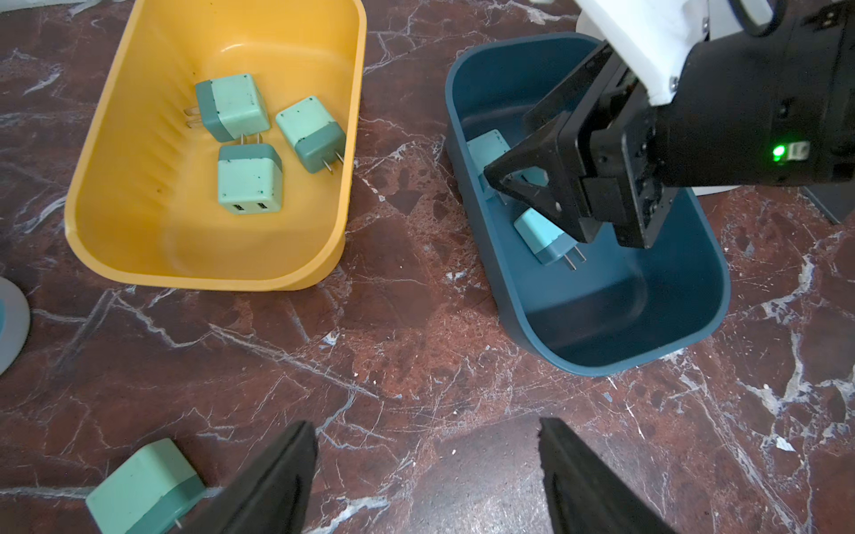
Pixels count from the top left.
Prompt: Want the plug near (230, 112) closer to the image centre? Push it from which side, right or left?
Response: left

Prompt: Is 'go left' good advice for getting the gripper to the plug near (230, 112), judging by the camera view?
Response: yes

